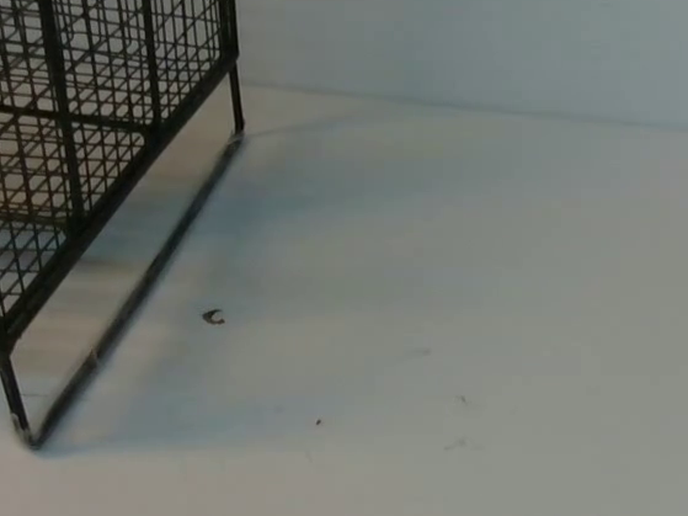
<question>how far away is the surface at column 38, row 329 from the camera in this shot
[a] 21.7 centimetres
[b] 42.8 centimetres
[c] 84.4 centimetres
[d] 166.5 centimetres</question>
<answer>b</answer>
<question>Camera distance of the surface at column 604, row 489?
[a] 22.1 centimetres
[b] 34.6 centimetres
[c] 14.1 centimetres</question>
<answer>b</answer>
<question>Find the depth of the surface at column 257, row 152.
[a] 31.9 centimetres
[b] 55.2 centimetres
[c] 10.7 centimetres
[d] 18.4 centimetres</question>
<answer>b</answer>
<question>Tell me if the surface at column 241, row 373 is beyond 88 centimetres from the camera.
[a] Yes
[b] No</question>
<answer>b</answer>
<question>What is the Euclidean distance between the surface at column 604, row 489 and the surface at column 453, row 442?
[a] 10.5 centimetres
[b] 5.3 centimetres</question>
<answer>b</answer>
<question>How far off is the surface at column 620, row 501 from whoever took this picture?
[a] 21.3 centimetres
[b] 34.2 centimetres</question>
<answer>b</answer>
